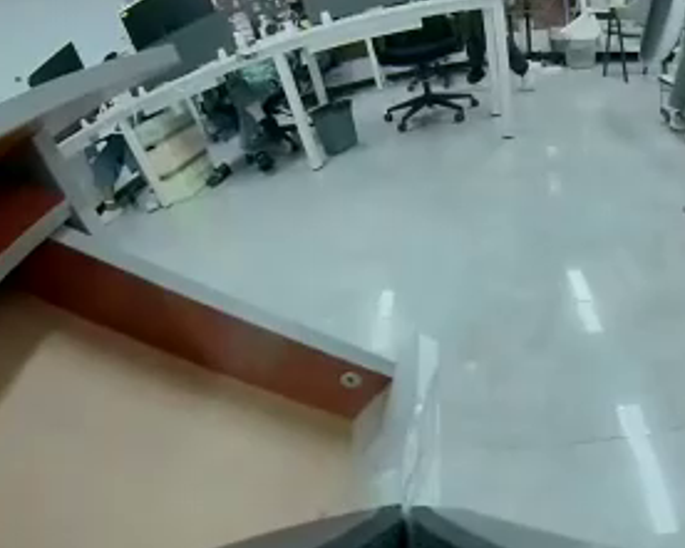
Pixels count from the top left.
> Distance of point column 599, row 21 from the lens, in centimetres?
297.2
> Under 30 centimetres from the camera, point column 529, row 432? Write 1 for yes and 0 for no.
0
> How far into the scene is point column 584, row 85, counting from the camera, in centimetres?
260.1
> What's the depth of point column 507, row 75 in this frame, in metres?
1.775
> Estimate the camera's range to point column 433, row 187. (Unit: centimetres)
169.6
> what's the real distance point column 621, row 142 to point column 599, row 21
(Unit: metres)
2.634
